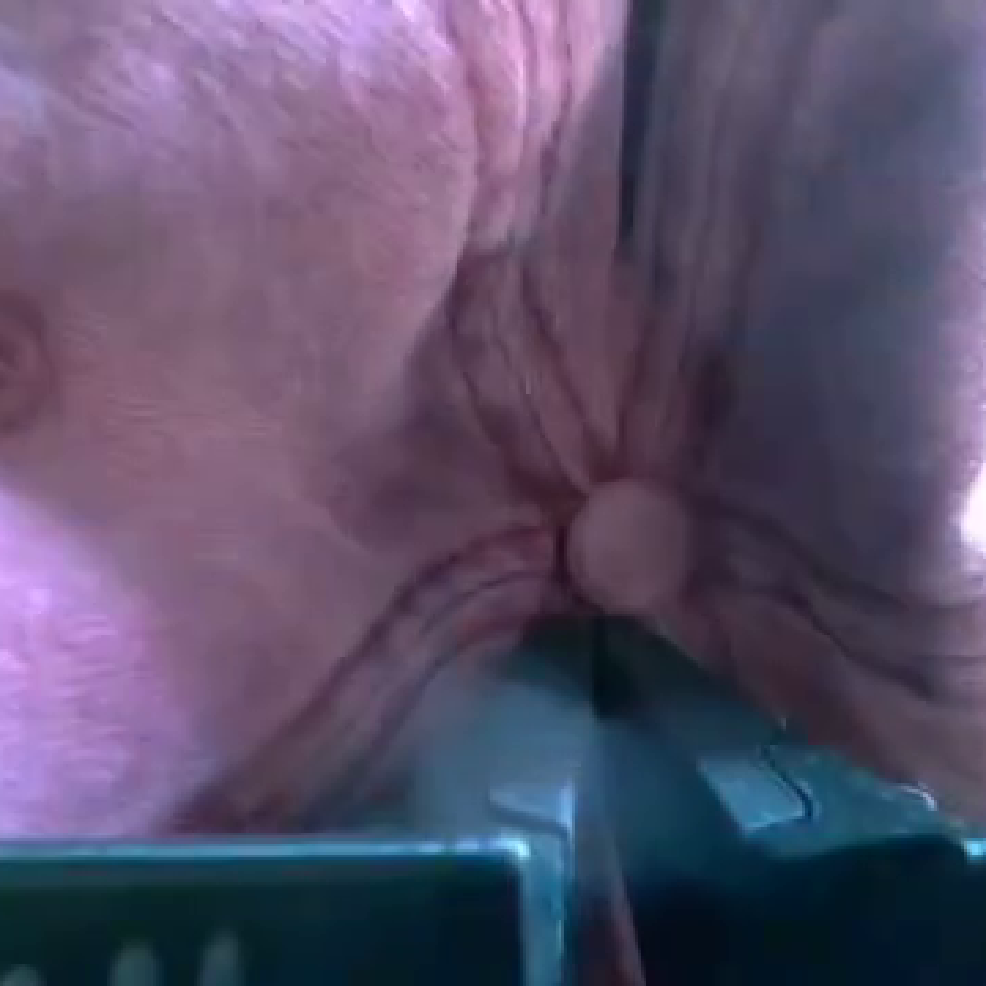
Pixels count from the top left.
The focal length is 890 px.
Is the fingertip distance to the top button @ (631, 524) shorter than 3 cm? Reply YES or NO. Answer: YES
